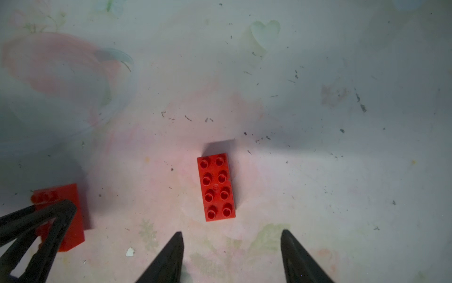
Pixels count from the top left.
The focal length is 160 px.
<question>What does the free red brick measure across? A rough figure will do.</question>
<answer>Side to side, the width of the free red brick is about 32 mm.</answer>
